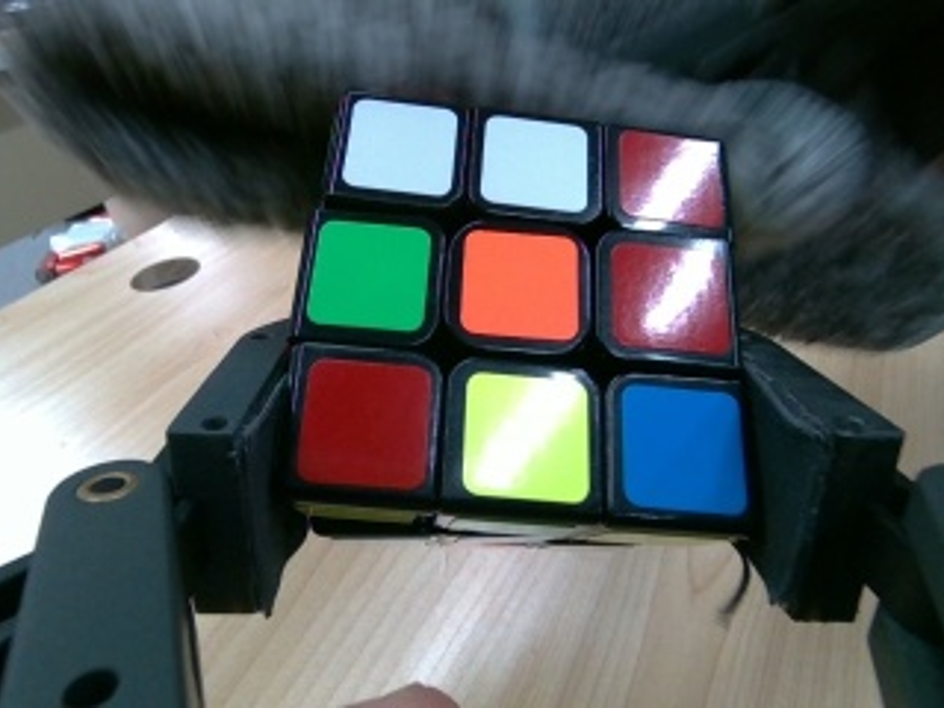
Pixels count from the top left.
The estimated width of the glossy plastic multicoloured puzzle cube is 6.3 cm.
The camera is separated from the glossy plastic multicoloured puzzle cube by 8.9 cm.
